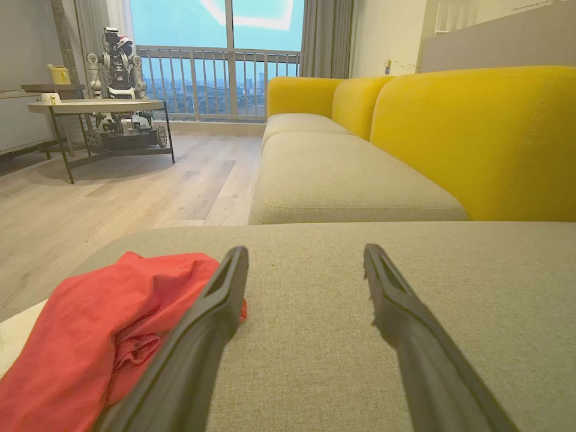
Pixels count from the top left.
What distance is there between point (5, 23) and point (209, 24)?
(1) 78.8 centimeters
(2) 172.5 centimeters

2

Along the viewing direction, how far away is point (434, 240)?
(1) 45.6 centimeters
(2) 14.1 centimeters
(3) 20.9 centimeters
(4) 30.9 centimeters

1

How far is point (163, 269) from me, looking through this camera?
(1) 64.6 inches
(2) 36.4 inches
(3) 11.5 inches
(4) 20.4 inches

3

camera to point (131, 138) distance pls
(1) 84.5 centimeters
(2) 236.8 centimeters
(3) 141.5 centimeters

2

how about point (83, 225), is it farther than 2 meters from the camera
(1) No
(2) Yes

1

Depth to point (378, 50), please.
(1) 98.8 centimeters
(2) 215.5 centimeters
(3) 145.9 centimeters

2

